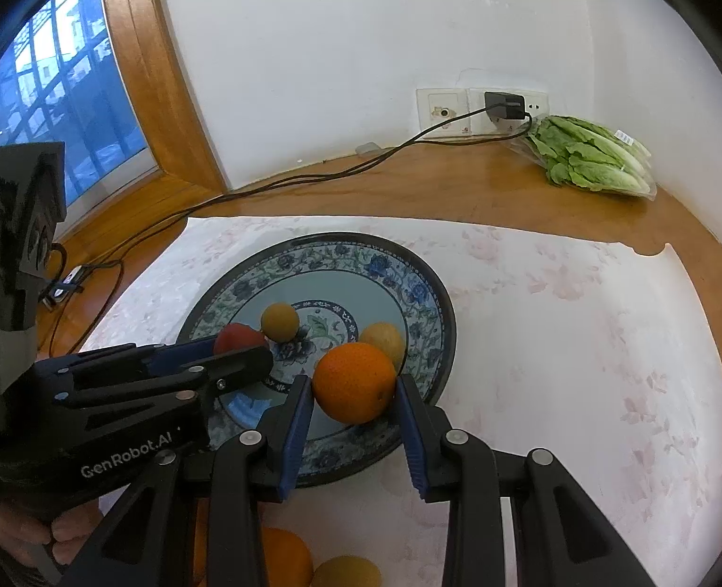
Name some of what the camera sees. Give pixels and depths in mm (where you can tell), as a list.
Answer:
- orange (355, 383): 108 mm
- yellow fruit (346, 581)
- blue floral plate (421, 293): 170 mm
- charger cable (308, 178)

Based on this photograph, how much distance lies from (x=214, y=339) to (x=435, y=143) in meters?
0.41

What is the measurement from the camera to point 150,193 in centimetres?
38.0

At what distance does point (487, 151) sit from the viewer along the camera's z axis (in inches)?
14.56

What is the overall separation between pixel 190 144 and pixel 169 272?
22.8 cm

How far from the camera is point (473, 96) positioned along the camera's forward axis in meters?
0.37

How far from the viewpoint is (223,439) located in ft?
0.41

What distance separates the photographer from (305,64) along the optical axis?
321mm

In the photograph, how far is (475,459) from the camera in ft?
0.21

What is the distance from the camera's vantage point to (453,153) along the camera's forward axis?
0.37m

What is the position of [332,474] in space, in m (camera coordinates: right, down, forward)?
(-0.011, 0.073, 0.101)

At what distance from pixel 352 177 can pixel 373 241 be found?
202 mm

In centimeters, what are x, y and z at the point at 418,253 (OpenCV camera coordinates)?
(4.4, -3.1, 21.9)

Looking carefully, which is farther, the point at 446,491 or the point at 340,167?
the point at 340,167

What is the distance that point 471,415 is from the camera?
0.411 feet

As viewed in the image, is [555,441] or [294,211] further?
[294,211]

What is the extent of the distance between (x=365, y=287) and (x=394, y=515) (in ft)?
0.45

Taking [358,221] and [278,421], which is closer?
[278,421]
